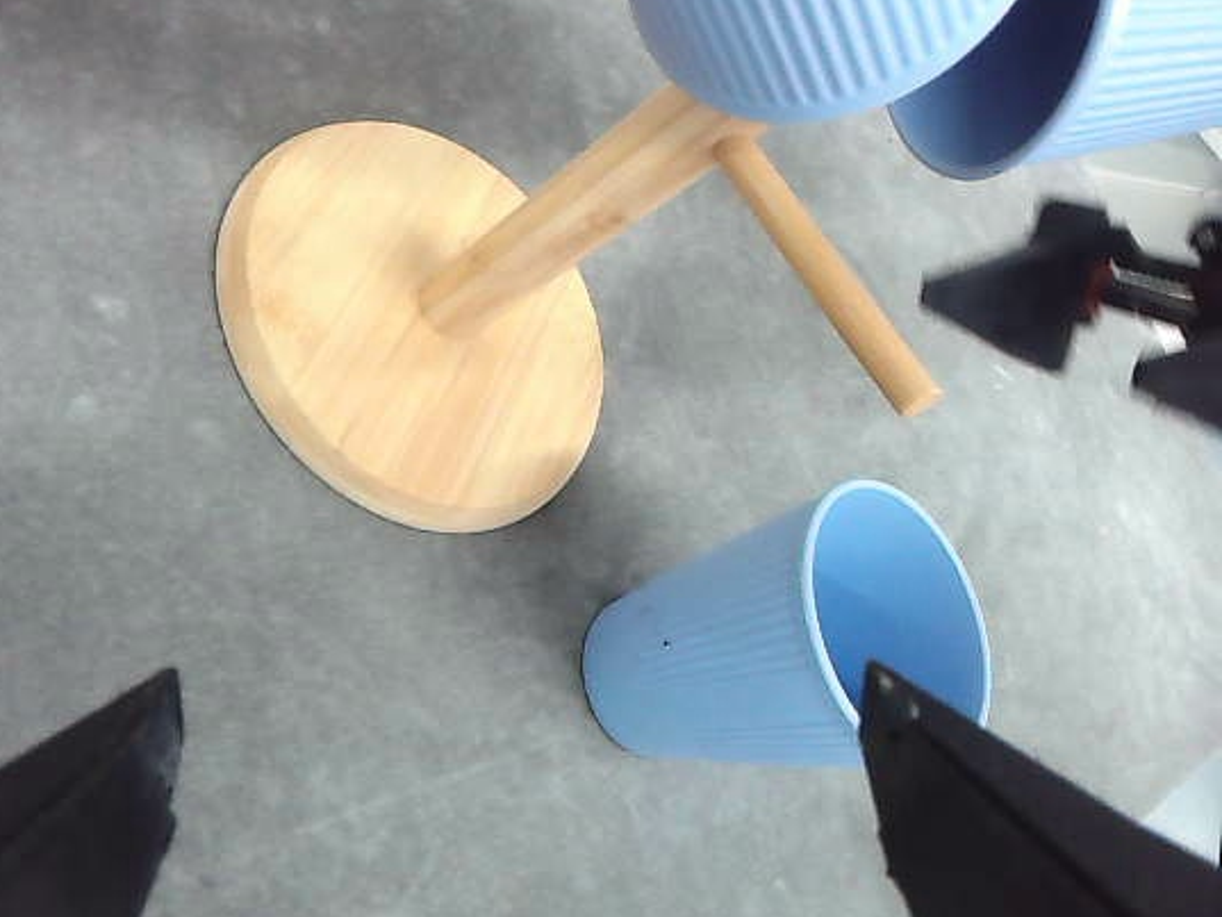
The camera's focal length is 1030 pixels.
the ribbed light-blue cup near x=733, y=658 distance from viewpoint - 29 cm
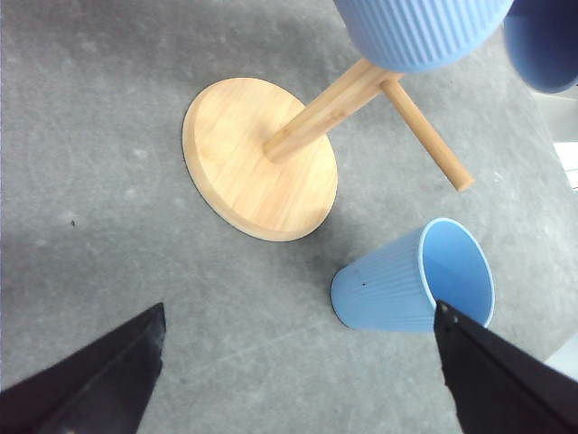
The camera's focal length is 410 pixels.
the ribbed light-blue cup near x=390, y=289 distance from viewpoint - 29 cm
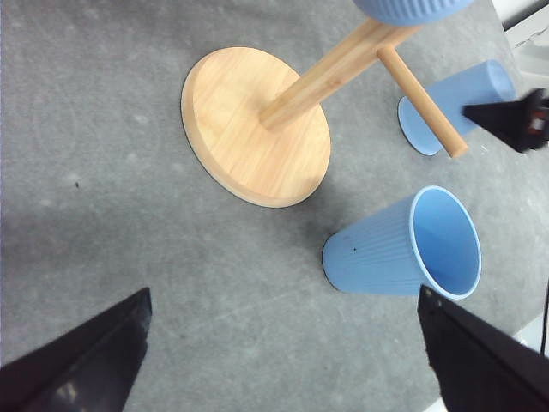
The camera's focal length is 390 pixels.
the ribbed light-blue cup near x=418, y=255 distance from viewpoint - 25 cm
